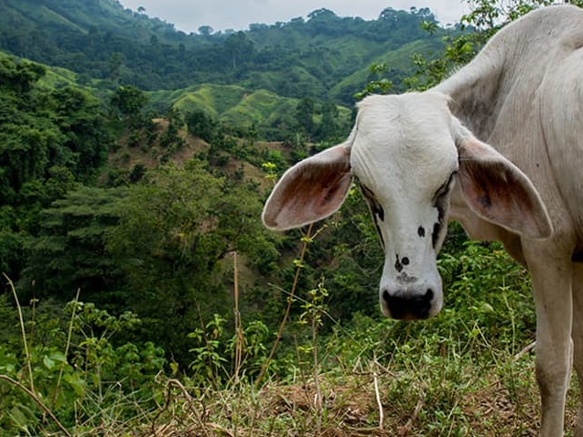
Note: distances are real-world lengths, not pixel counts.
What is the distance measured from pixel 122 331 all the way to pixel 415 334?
19818 mm

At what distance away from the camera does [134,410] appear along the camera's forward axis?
4001 millimetres

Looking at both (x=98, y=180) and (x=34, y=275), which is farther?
(x=98, y=180)

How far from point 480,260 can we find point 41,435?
4.21 meters

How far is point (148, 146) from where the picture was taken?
56.0m

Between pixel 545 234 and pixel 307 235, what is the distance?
1404mm

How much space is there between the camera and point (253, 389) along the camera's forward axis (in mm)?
3761

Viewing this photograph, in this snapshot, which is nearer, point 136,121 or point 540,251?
point 540,251

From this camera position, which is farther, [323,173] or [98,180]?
[98,180]

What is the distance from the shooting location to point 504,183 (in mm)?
2418

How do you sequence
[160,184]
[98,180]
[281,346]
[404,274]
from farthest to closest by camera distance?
[98,180] > [160,184] > [281,346] > [404,274]

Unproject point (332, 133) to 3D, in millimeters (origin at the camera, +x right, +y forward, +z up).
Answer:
(4097, 65815, 8483)

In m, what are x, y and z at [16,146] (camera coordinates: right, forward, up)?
(-18.63, 43.95, 4.86)

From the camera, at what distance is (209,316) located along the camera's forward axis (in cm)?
2885

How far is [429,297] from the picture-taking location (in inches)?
84.8

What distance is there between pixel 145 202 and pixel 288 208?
30.4m

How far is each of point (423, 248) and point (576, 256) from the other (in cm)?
98

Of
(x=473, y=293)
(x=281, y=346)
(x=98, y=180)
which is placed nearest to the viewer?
(x=473, y=293)

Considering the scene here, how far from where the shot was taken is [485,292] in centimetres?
573

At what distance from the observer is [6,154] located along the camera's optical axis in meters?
44.4

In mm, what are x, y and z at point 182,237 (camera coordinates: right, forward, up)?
(-5070, 30551, -865)

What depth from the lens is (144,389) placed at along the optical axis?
3988mm

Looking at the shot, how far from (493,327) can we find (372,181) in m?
3.34
